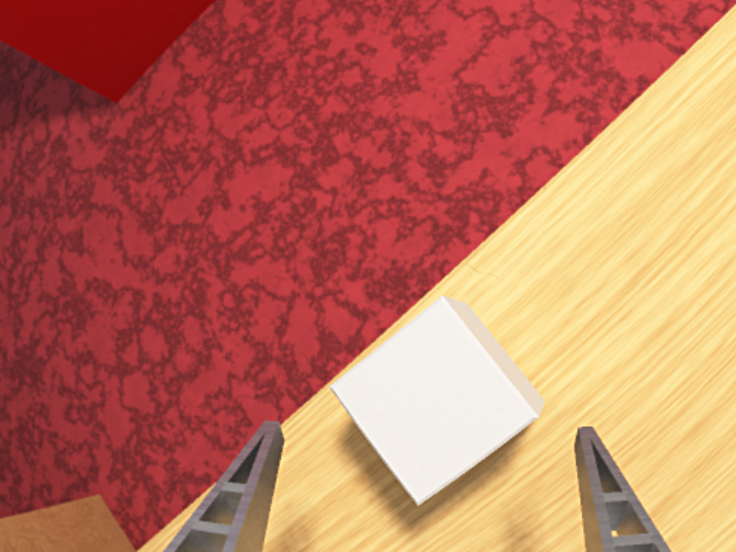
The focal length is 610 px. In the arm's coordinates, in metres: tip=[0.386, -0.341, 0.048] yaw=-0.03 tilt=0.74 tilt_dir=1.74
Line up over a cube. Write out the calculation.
Cube: at (437, 398)
Where the gripper would land if lowered straight down: (448, 422)
Error right in the image ≈ -0.003 m
Error up in the image ≈ 0.007 m
Image right, in the arm's axes = (cos(yaw), sin(yaw)) = (cos(-0.03), sin(-0.03)) = (1.000, -0.030)
Image up, in the arm's axes = (-sin(yaw), cos(yaw)) = (0.030, 1.000)
Move = error right × image right + error up × image up = -0.003 × (1.000, -0.030) + 0.007 × (0.030, 1.000) = (-0.003, 0.007) m
New position = tip + move = (0.386, -0.341) + (-0.003, 0.007) = (0.383, -0.334) m
Length of the move = √((-0.003)² + 0.007²) = 0.008 m
Already lined up (within 0.02 m)? 0.008 < 0.02, so yes
